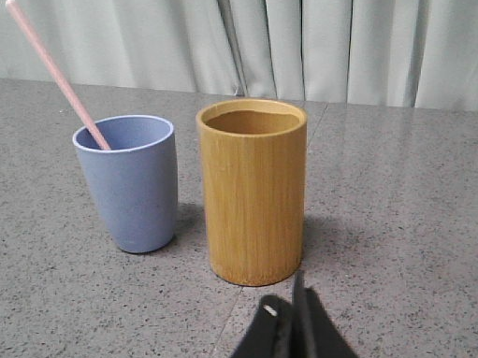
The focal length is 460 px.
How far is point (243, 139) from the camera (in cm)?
30.8
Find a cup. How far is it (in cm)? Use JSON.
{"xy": [131, 178], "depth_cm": 36.0}
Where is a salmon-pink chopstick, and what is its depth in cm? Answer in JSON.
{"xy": [13, 7], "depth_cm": 31.7}
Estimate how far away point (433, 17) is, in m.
0.676
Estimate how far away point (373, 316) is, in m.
0.343
